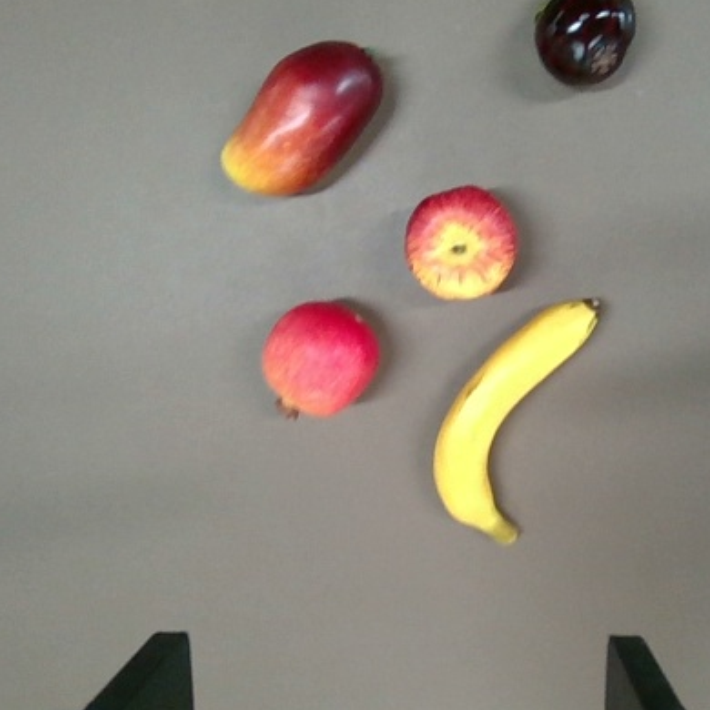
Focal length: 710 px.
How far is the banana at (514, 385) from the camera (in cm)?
51.7
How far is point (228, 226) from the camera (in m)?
0.52
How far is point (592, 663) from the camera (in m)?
0.57
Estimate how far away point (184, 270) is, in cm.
52.8
